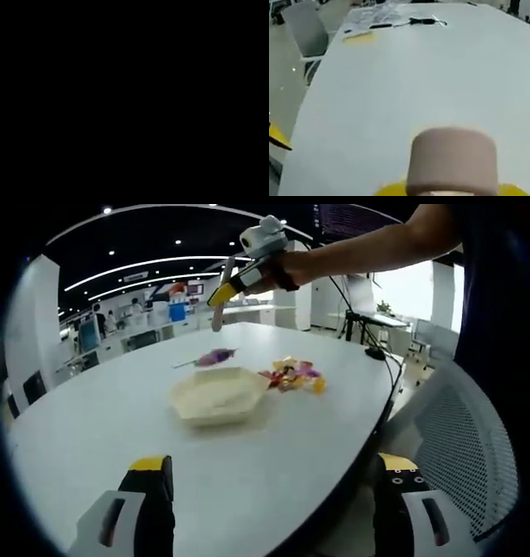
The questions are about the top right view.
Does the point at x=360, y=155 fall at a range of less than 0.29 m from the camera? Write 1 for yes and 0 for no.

0

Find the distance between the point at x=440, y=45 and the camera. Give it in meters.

0.819 m

